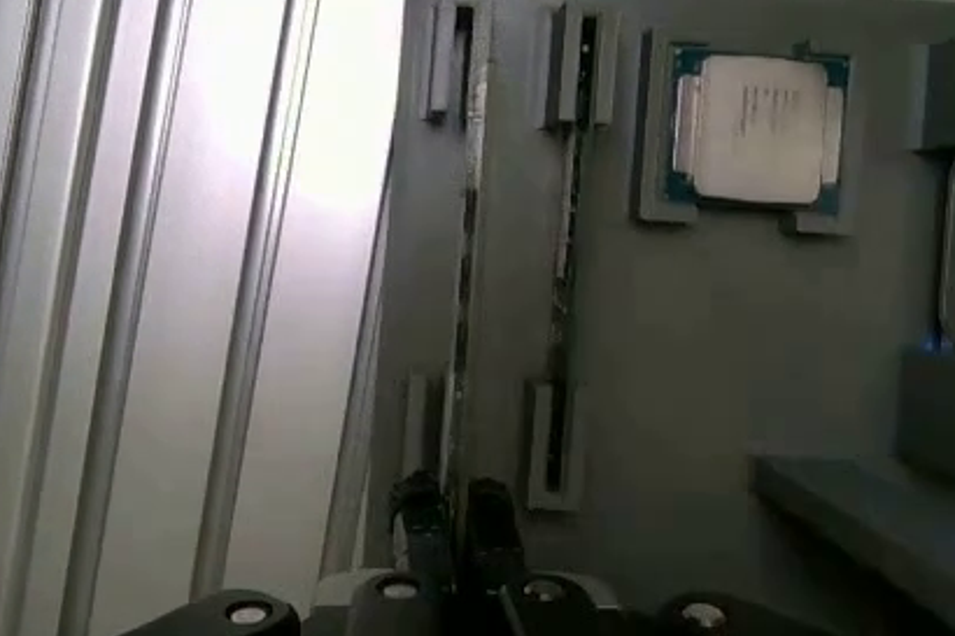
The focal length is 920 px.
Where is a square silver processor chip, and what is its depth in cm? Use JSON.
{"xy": [760, 119], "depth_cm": 26.3}
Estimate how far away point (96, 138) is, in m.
0.28
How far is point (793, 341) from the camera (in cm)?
27.6
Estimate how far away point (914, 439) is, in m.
0.27
